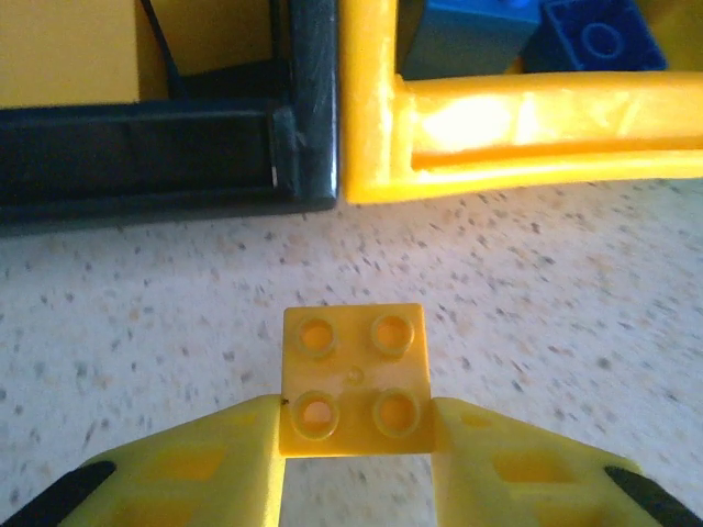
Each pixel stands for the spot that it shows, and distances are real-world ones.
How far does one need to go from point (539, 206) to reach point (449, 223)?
0.111ft

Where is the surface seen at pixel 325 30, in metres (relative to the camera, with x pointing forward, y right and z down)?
(0.082, -0.005, -0.045)

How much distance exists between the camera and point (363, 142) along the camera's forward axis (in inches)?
3.72

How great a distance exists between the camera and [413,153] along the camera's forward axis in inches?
3.95

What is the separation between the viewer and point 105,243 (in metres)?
0.125

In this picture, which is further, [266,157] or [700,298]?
[700,298]

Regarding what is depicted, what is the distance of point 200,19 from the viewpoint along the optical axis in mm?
119

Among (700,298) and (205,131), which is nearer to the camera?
(205,131)

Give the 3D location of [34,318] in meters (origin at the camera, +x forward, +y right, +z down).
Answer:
(0.118, -0.088, 0.016)

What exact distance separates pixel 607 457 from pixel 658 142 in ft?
0.297

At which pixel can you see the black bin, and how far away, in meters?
[154,148], 0.093 meters

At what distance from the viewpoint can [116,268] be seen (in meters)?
0.124

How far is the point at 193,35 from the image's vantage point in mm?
124

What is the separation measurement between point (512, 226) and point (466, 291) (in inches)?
1.13

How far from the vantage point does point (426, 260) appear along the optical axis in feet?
0.448

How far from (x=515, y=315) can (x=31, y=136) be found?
13.5 cm

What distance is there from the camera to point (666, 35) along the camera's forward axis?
5.30 inches

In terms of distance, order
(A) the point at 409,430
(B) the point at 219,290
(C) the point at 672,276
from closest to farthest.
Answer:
(A) the point at 409,430 < (B) the point at 219,290 < (C) the point at 672,276

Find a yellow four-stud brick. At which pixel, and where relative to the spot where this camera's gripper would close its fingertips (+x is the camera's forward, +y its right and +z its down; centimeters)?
(354,379), offset (-0.2, -0.1, -1.0)
